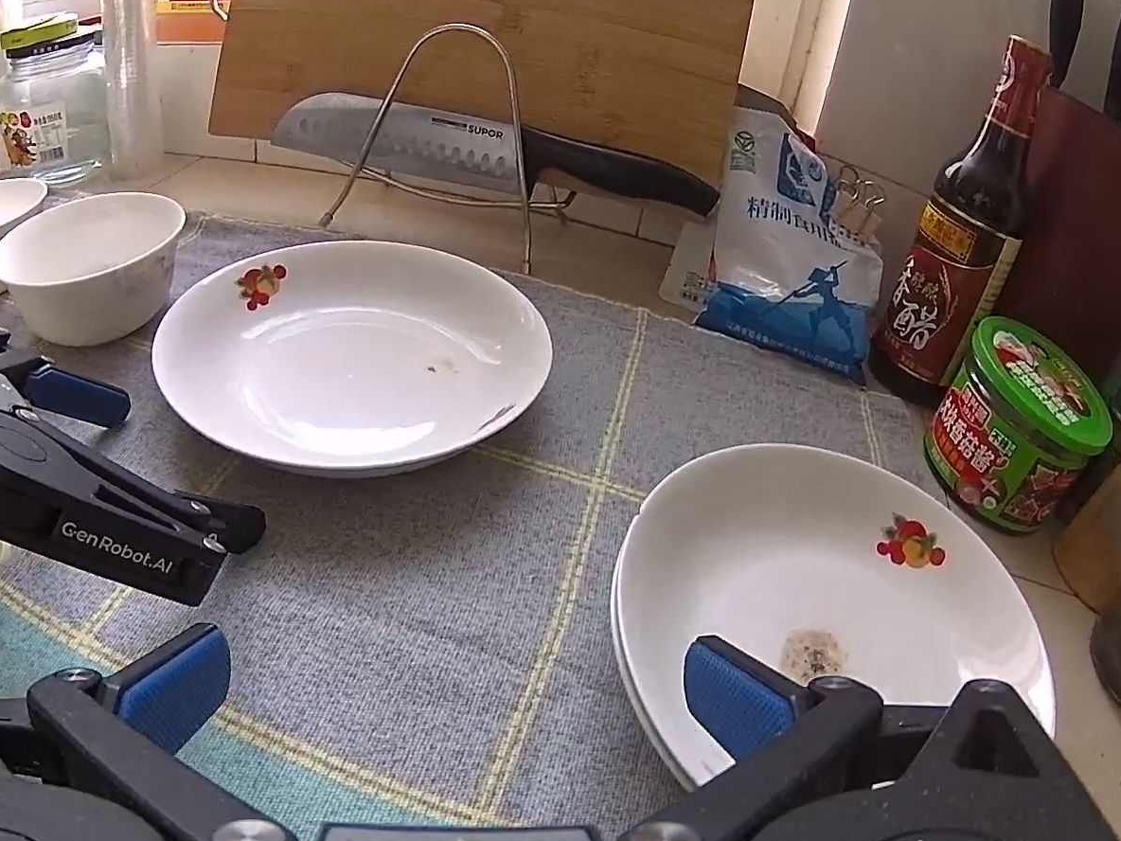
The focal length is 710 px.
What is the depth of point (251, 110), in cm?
43.8
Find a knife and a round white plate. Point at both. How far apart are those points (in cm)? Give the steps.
Knife: at (433, 144), depth ≈ 41.8 cm
Round white plate: at (328, 358), depth ≈ 33.9 cm
Offset in the image plane ≈ 16.1 cm
Depth offset = 41.8 - 33.9 = 7.9 cm
Straight-line distance = √(offset in the image plane² + depth offset²) = √(16.1² + 7.9²) = 17.9 cm
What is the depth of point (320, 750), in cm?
20.3
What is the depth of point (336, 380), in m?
0.329
